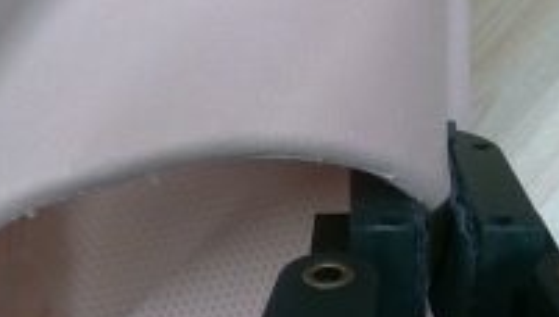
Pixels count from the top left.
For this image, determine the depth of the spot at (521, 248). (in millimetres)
79 millimetres.

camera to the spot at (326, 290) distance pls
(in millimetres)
75 millimetres.

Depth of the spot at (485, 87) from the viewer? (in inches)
8.6 inches.

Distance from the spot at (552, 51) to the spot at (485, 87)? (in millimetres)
29 millimetres.

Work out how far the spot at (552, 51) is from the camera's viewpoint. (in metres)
0.215 metres.

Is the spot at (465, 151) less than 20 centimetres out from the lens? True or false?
True.

